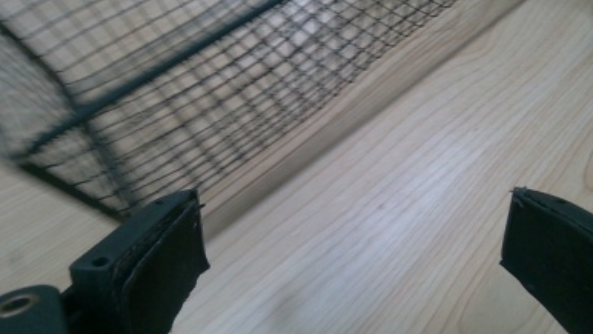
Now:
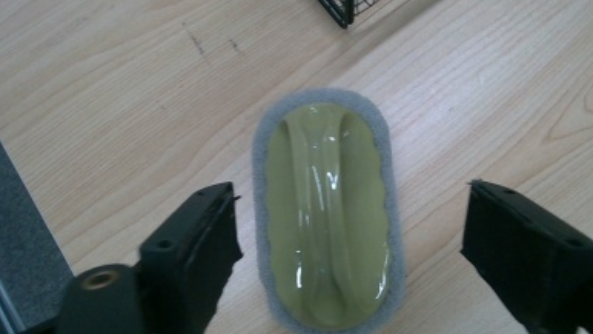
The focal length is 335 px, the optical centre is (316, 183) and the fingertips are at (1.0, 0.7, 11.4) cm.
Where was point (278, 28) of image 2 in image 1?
[74, 236]
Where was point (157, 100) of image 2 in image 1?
out of view
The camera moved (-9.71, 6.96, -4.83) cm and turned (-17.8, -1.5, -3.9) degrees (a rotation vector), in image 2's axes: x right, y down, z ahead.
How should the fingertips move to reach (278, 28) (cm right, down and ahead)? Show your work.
Match in image 1: (74, 236)
Lens distortion: small
Without the rotation = (74, 236) rotated by (17.8, 1.5, 3.9) degrees = (86, 115)
Parallax in x = 86 - 278 = -192 px
Pixels from centre = 86 - 316 = -230 px
Depth = (focal length * move right - pixels from centre * move ahead) / parallax = (335 * (-9.71) - (-230) * (-4.83)) / (-192) = (-3252.85 - 1110.9) / (-192) = -4363.75 / (-192) = 22.7 cm
Right of the camera = (x - centre x) * depth / focal length = (278 - 316) * 22.7 / 335 = -2.6 cm
Down from the camera = (y - centre y) * depth / focal length = (28 - 183) * 22.7 / 335 = -10.5 cm
Offset = (right, down, depth) - fingertips = (-2.6, -10.5, 22.7) - (1.0, 0.7, 11.4) = (-3.6, -11.2, 11.3) cm
If I closed now, would that point be between the fingertips? no
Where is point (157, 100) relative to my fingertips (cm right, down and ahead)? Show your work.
Match in image 1: out of view, so can't triangulate
Estimated depth: about 22.7 cm
Right of the camera = (x - centre x) * depth / focal length = (157 - 316) * 22.7 / 335 = -10.8 cm
Down from the camera = (y - centre y) * depth / focal length = (100 - 183) * 22.7 / 335 = -5.6 cm
Offset = (right, down, depth) - fingertips = (-10.8, -5.6, 22.7) - (1.0, 0.7, 11.4) = (-11.8, -6.3, 11.3) cm
If I closed now, would that point be between the fingertips? no
